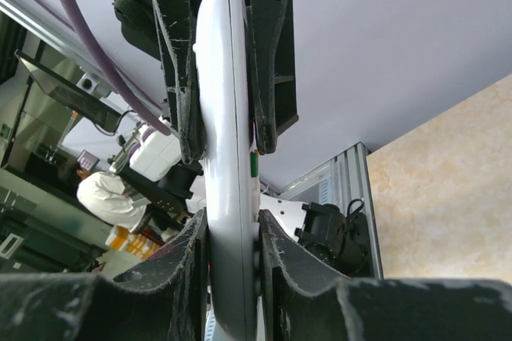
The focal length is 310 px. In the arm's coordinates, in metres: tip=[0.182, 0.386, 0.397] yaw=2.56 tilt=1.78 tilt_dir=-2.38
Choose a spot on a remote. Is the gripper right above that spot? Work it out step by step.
Remote: at (226, 177)
Spot straight below the gripper: below the image
Offset right in the image ~ 0.026 m
Offset up in the image ~ -0.023 m (as if seen from straight overhead; perspective puts the point's pixel above the landing spot)
Image right, in the arm's axes = (cos(yaw), sin(yaw)) = (cos(2.56), sin(2.56)) = (-0.836, 0.549)
Image up, in the arm's axes = (-sin(yaw), cos(yaw)) = (-0.549, -0.836)
Move = offset right * image right + offset up * image up = 0.026 * (-0.836, 0.549) + (-0.023) * (-0.549, -0.836) = (-0.009, 0.034) m
Goal = tip + move = (0.182, 0.386) + (-0.009, 0.034) = (0.173, 0.420) m
Distance to move = sqrt((-0.009)**2 + 0.034**2) = 0.035 m
Lined up (within 0.02 m)? 0.035 >= 0.02, so no
